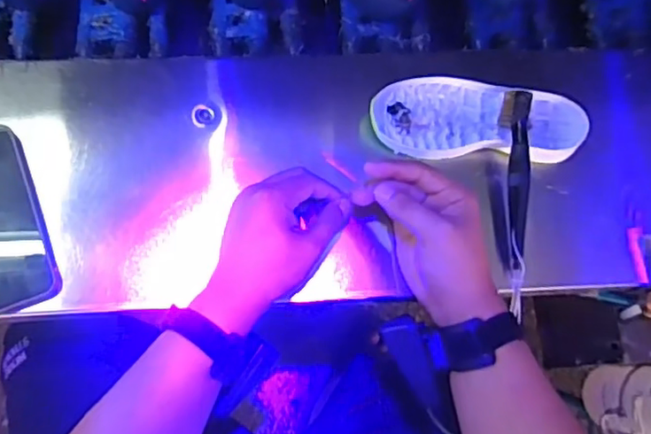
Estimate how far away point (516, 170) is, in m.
0.532
